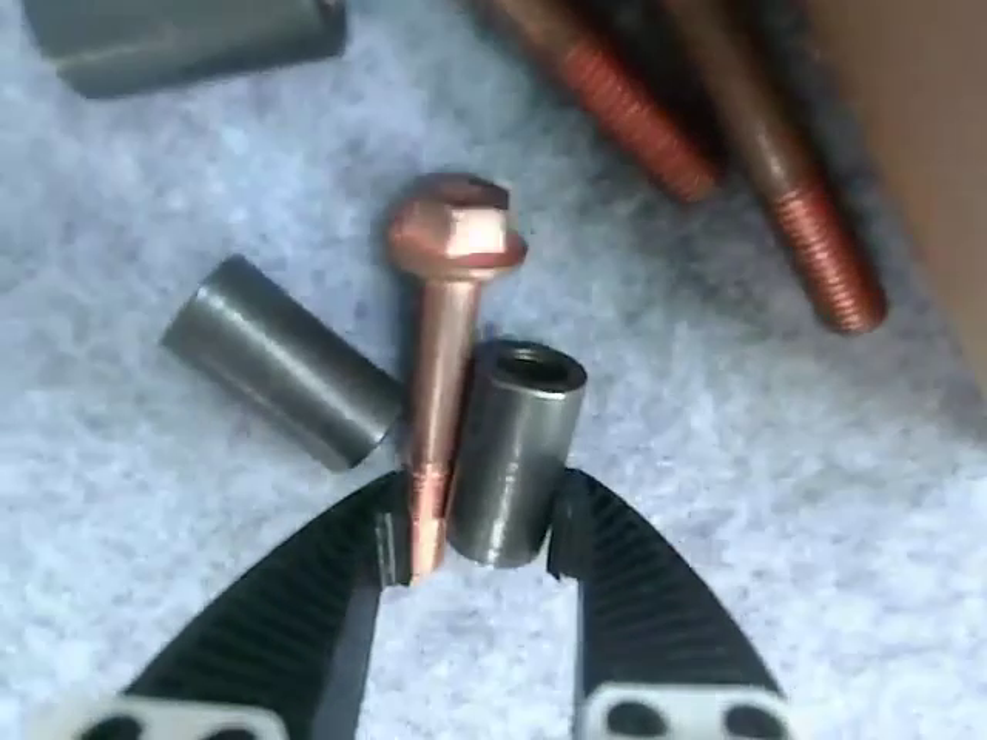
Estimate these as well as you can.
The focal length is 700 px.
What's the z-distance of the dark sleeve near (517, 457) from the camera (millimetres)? 123 millimetres
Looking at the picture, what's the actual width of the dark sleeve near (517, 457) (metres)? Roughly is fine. 0.02 metres
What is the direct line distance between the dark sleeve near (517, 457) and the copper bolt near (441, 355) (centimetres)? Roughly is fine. 2 centimetres
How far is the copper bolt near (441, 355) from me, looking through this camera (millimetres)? 124 millimetres
